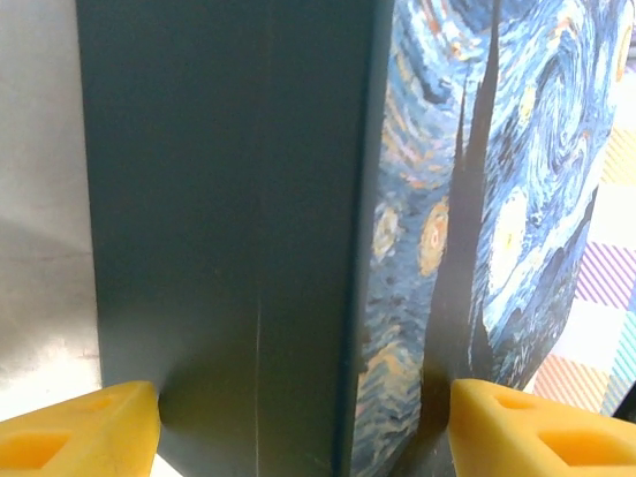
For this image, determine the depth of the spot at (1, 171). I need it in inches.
3.3 in or so.
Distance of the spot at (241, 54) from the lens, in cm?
Maybe 5.9 cm.
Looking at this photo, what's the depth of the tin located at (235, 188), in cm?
Close to 6.5 cm.
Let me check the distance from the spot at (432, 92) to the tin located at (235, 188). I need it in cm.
Roughly 3.0 cm.
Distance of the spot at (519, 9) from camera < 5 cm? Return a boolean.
false
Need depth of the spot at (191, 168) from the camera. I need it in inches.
I'd estimate 2.8 in.
